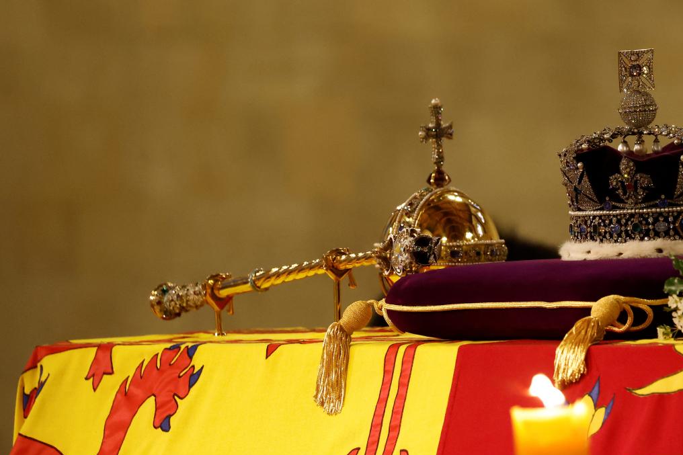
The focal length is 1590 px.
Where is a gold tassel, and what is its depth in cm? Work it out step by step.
Position in the image: (339, 355)
Endpoints: (325, 412), (357, 300)
Apparent size = √((357 − 325)² + (412 − 300)²) = 116 px
True size ≈ 16.4 cm
Distance from the camera = focal length × true size ÷ apparent size = 1590 × 16.4 ÷ 116 = 224.8 cm
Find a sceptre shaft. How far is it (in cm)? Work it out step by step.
Position in the image: (262, 279)
Endpoints: (152, 306), (437, 246)
Apparent size = √((437 − 152)² + (306 − 246)²) = 291 px
True size ≈ 49.6 cm
Distance from the camera = focal length × true size ÷ apparent size = 1590 × 49.6 ÷ 291 = 271.0 cm
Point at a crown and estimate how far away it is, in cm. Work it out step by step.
Position in the image: (641, 179)
Endpoints: (633, 255), (653, 50)
Apparent size = √((653 − 633)² + (255 − 50)²) = 206 px
True size ≈ 29.9 cm
Distance from the camera = focal length × true size ÷ apparent size = 1590 × 29.9 ÷ 206 = 230.8 cm
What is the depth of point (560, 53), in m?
3.754
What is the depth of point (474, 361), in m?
2.117
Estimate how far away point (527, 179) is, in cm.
380.8
